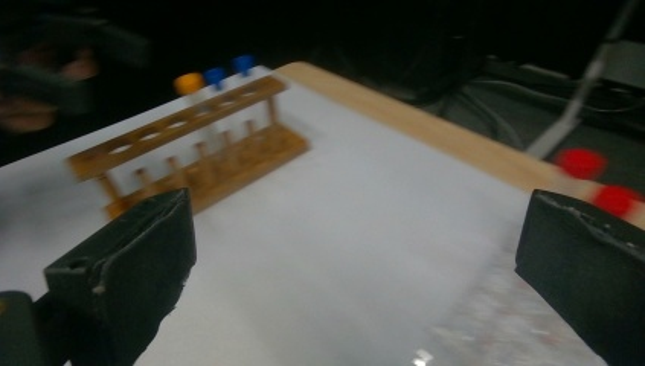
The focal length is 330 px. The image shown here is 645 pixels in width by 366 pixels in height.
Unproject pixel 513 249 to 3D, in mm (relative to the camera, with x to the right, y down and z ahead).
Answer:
(181, 63, 314)

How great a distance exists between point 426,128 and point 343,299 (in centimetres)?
31.4

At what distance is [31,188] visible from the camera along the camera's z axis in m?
0.406

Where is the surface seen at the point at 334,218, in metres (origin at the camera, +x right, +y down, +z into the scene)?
(0.013, 0.038, 0.352)

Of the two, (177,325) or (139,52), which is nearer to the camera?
(177,325)

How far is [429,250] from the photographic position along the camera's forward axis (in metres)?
0.318

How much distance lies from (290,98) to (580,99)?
4.654ft

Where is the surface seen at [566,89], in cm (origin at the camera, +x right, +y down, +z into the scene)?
(127.4, -49.0, 172.1)

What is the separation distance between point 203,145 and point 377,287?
217 millimetres

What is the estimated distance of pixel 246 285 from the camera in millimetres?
298

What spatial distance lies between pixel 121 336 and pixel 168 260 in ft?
0.060

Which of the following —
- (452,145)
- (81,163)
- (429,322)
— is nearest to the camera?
(429,322)

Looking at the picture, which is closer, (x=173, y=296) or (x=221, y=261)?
(x=173, y=296)

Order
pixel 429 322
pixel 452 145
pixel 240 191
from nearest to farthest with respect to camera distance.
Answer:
pixel 429 322, pixel 240 191, pixel 452 145

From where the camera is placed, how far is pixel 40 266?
1.058 feet

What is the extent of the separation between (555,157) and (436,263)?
53.01 inches

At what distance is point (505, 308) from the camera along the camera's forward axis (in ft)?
0.878

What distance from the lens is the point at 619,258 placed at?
0.063 m

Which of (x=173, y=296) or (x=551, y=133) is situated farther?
(x=551, y=133)

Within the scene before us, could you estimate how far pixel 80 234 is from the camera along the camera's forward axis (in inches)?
13.79

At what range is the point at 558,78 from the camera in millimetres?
1806

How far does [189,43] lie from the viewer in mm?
960

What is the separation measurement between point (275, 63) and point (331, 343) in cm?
126.3
